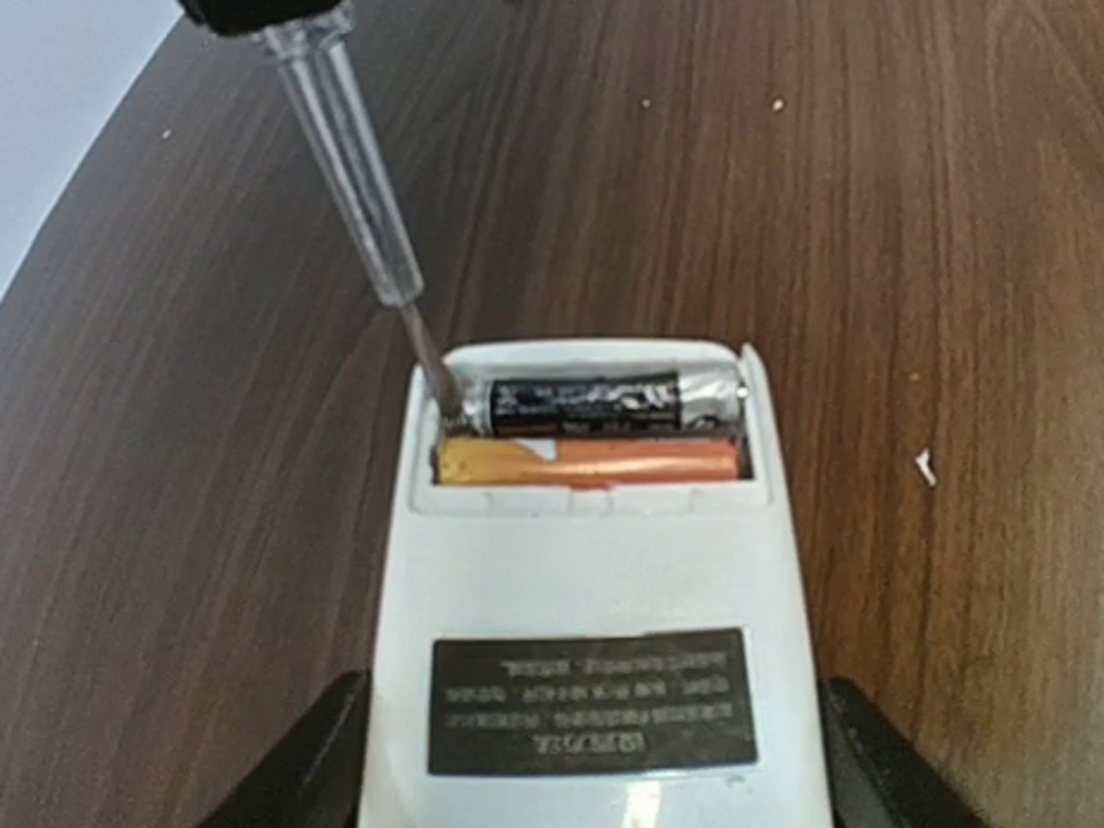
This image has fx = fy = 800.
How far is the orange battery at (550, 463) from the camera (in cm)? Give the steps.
Real size ≈ 4.2 cm
Edges: (438, 463), (738, 463)
Apparent size = 738 - 438 = 300 px
Distance from the camera = focal length · real size / apparent size = 800 · 4.2 / 300 = 11.2 cm
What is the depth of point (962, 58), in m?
0.182
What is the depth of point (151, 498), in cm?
24.4
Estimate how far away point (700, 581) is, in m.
0.093
